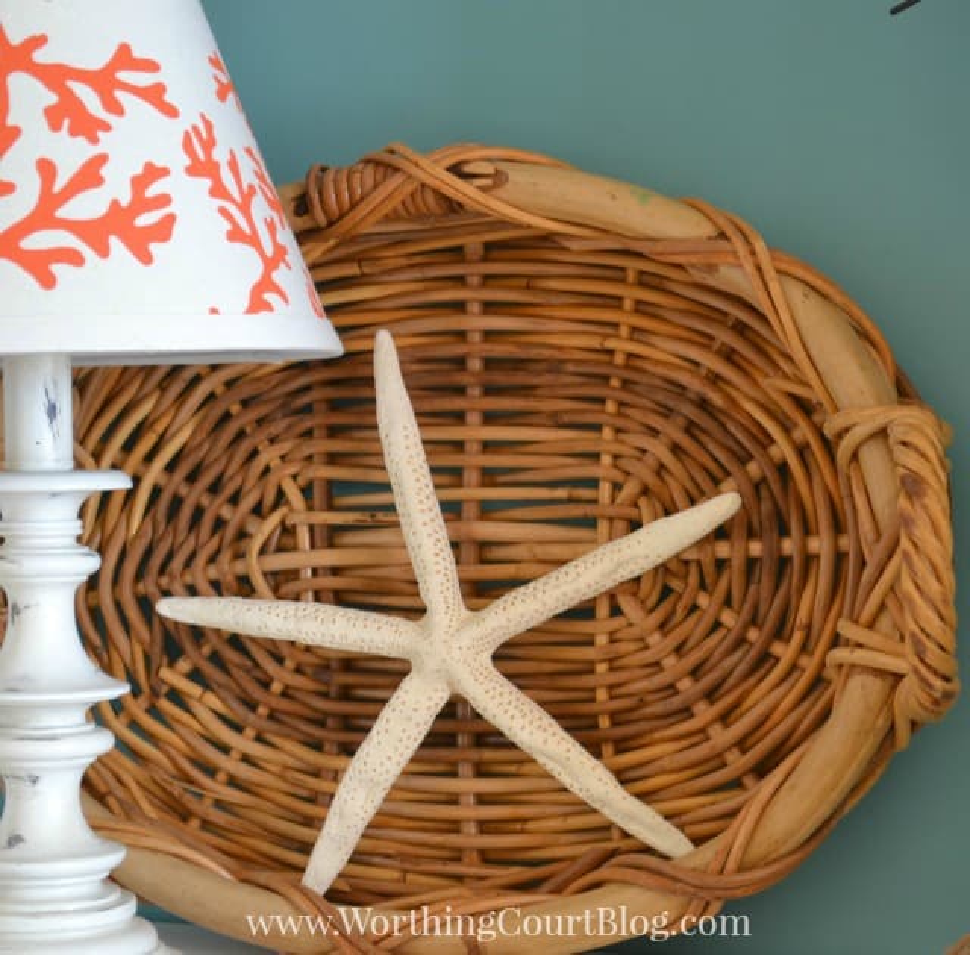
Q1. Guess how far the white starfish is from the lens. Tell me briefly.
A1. I'd say 38.7 inches.

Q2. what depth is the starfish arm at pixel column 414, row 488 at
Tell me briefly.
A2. The depth is 38.9 inches.

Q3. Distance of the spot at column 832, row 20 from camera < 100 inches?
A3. Yes

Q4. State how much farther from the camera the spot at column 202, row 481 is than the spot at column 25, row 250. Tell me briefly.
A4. The spot at column 202, row 481 is 9.5 inches farther back.

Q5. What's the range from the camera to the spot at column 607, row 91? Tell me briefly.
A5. Approximately 41.4 inches.

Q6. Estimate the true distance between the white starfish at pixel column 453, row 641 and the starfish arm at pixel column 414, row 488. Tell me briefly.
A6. It's about 2.5 inches.

